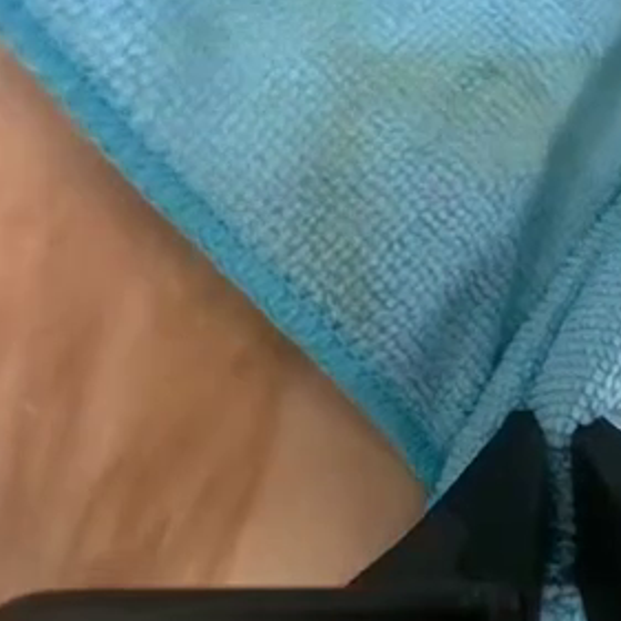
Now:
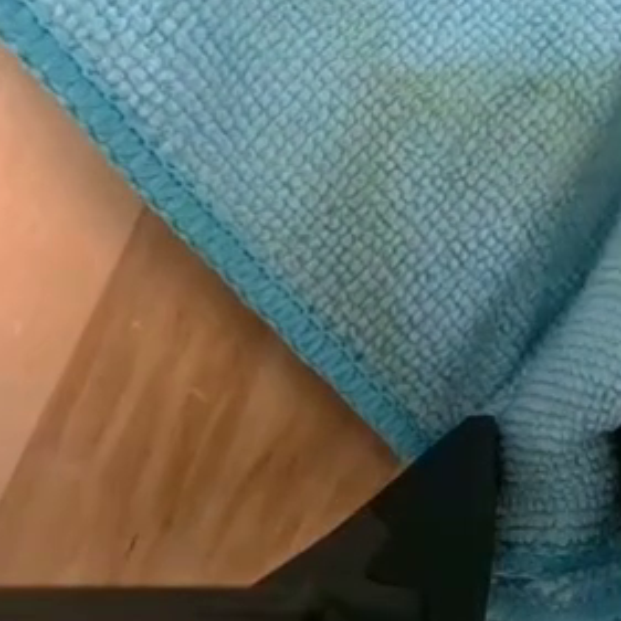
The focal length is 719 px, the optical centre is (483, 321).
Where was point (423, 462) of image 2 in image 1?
on the gripper
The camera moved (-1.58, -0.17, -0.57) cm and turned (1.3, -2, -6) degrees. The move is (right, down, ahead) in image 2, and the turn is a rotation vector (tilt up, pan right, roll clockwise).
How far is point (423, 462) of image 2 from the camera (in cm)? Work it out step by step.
Match in image 1: it moves with the camera, so can't triangulate
Depth: about 8.6 cm
